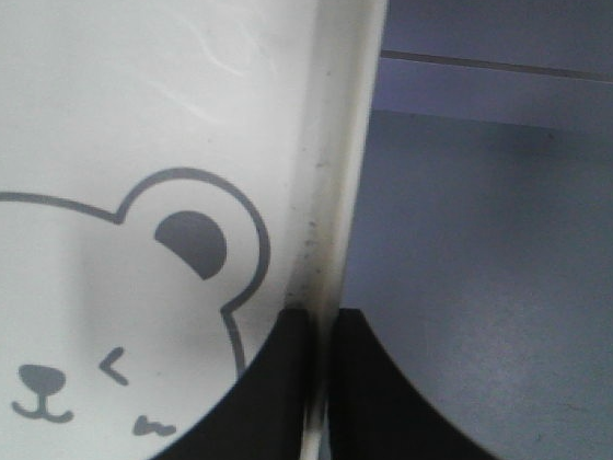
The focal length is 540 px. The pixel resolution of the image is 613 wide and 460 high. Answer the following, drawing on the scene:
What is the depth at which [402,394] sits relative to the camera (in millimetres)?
84

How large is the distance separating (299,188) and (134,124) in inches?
1.48

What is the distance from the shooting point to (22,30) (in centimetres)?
11.6

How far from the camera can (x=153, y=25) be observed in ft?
0.378

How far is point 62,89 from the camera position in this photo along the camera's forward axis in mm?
115

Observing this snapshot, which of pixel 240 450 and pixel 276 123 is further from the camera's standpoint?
pixel 276 123

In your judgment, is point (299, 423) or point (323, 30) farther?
point (323, 30)

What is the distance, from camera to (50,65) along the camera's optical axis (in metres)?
0.114

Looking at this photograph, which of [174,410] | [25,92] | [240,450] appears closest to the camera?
[240,450]

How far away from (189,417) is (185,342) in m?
0.020

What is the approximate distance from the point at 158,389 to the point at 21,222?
0.049 meters

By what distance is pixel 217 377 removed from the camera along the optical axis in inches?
5.26

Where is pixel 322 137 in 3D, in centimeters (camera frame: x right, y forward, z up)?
(0.4, 12.0, 2.0)

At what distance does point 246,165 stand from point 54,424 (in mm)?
80

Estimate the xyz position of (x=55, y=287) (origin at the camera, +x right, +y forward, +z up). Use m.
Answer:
(-0.057, 0.127, -0.013)

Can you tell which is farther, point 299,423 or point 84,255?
point 84,255

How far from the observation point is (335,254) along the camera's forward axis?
0.409ft

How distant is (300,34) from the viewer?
116 mm

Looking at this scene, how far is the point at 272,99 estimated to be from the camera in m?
0.116

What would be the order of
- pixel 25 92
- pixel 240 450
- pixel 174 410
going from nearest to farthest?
1. pixel 240 450
2. pixel 25 92
3. pixel 174 410

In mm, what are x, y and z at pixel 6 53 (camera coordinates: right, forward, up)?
(-62, 115, 37)
